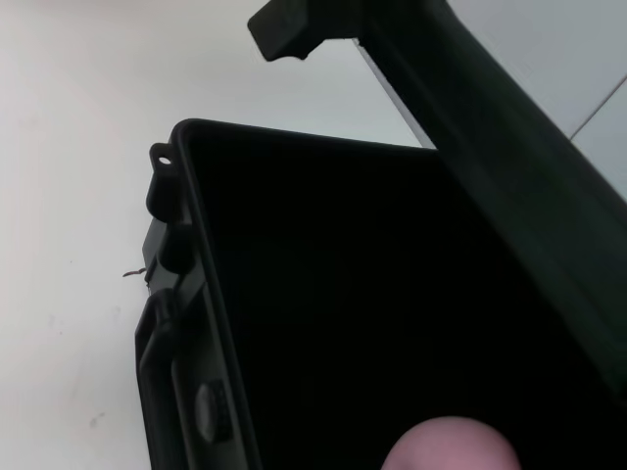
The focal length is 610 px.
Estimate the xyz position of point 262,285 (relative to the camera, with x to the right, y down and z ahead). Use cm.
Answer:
(-2.1, 3.4, 36.8)

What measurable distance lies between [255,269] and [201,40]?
0.918ft

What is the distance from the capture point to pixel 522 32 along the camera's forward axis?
0.505 meters

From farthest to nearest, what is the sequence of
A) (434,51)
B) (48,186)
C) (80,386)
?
1. (48,186)
2. (80,386)
3. (434,51)

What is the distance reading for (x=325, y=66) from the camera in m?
0.614

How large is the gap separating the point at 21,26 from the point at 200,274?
0.328 m

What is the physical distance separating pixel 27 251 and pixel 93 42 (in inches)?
8.69

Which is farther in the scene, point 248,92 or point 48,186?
point 248,92

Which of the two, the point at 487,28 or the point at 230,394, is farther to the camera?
the point at 487,28

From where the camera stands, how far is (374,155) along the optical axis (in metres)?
0.359

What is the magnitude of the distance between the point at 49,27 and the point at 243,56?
169mm

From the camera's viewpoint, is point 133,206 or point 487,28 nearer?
point 133,206

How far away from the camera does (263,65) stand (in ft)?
1.875

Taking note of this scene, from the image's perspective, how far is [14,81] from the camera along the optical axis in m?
0.425

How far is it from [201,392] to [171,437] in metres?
0.046

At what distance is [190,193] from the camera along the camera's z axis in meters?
0.258

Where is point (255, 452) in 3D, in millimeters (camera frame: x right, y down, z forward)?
(-14, 75, 205)

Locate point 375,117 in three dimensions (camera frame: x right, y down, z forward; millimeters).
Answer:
(76, -108, 587)

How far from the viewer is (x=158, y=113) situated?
467 mm

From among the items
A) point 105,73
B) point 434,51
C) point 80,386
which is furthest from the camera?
point 105,73

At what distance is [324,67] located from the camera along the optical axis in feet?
2.005

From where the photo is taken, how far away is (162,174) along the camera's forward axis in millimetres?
263

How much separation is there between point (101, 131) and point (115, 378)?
189 millimetres
